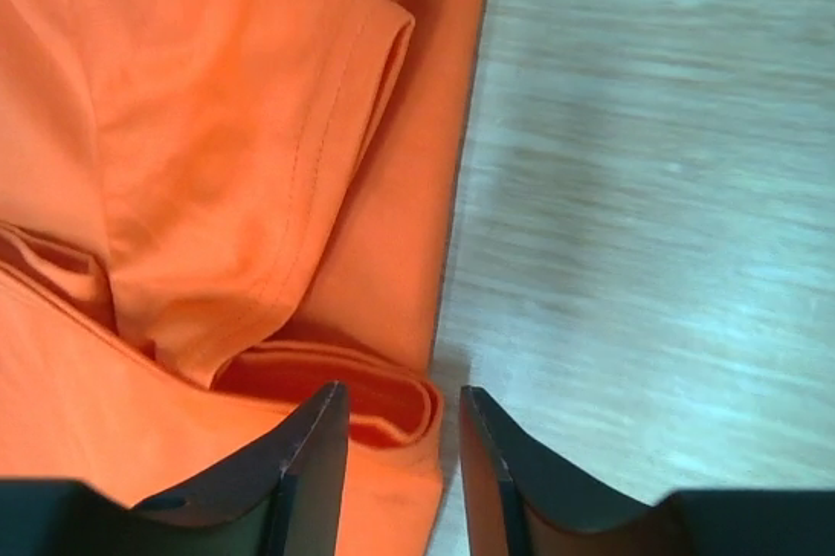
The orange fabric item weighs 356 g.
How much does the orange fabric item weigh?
The orange fabric item weighs 356 g.

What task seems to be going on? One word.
Folding

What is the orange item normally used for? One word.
Wearing

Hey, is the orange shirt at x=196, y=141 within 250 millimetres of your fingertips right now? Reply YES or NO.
YES

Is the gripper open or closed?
It is open.

